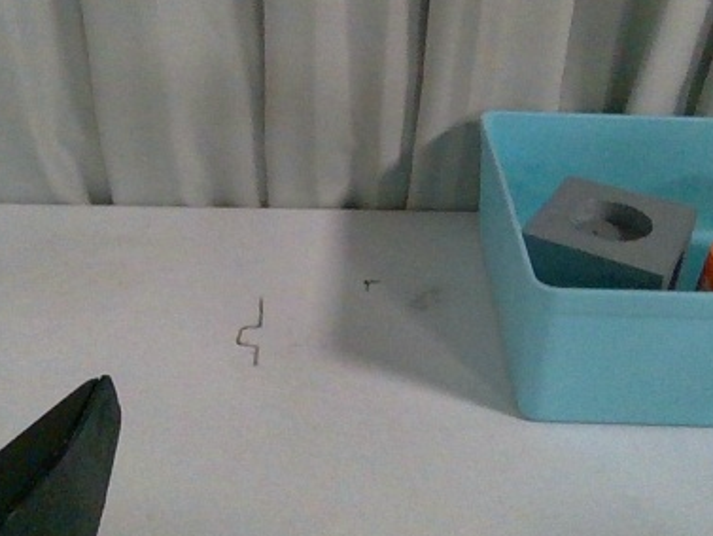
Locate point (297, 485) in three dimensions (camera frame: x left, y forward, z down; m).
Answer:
(0.032, 0.415, 0.117)

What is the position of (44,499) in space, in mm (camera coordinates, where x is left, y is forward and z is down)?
(33, 80, 24)

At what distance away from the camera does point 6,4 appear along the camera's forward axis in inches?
20.63

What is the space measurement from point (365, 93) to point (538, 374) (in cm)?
26.8

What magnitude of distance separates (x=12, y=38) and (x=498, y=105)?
37.1 cm

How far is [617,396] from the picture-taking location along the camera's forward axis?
438mm

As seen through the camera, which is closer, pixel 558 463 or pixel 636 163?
pixel 558 463

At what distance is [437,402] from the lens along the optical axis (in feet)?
1.54

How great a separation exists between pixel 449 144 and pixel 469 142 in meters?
0.02

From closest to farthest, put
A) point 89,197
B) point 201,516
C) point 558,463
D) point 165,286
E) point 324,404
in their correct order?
point 201,516 < point 558,463 < point 324,404 < point 165,286 < point 89,197

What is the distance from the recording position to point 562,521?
15.72 inches

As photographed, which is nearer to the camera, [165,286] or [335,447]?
[335,447]

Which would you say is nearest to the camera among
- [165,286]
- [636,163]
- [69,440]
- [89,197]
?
[69,440]

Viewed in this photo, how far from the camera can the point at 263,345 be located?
1.667ft

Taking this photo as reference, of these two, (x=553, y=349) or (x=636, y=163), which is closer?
(x=553, y=349)

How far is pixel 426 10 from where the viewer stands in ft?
1.80

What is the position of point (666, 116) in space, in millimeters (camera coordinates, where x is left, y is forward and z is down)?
(-242, 587, -118)

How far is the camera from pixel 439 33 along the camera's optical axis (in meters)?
0.55

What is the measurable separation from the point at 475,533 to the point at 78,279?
34.4 centimetres

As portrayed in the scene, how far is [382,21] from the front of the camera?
0.55 m

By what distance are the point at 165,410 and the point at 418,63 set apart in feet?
1.03

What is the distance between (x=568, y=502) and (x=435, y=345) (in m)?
0.14

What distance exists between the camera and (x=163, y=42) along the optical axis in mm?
550
